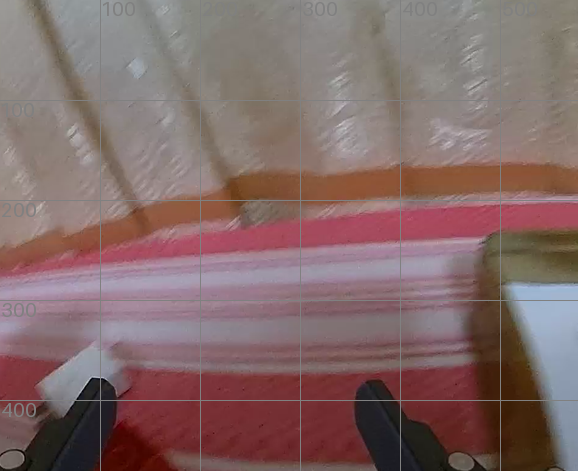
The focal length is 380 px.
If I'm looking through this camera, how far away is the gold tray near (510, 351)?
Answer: Roughly 12.4 cm
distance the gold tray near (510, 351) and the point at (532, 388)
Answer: Roughly 2.4 cm
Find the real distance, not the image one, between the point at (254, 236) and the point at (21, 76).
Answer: Roughly 25.3 cm
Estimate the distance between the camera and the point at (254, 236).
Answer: Roughly 31.9 cm
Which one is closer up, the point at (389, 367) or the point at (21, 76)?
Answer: The point at (389, 367)
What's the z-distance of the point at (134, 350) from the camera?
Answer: Roughly 21.7 cm
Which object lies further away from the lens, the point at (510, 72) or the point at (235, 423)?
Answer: The point at (510, 72)
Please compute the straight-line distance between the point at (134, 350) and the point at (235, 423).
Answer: Roughly 9.4 cm
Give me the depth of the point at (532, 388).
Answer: Roughly 10.1 cm
